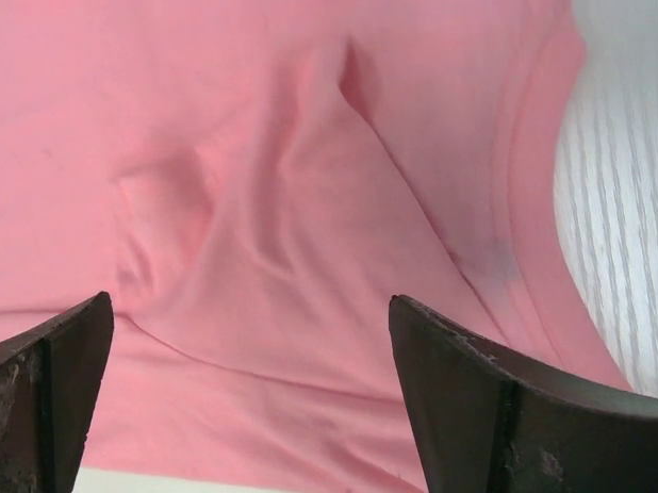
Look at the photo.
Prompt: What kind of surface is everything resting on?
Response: A pale, whitish surface

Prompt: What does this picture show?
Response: It shows a rumpled pink cloth lying on a pale surface, with two dark gripper fingers at the lower edges.

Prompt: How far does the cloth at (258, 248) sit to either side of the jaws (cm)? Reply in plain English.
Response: Maybe 0.2 cm to the right.

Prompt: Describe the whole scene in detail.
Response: A pink cloth with folds and wrinkles is spread over a pale surface, filling most of the view. Two dark gripper fingers reach in from the lower left and lower right. Some of the pale surface shows at the right side and along the bottom.

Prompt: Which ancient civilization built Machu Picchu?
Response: The Inca

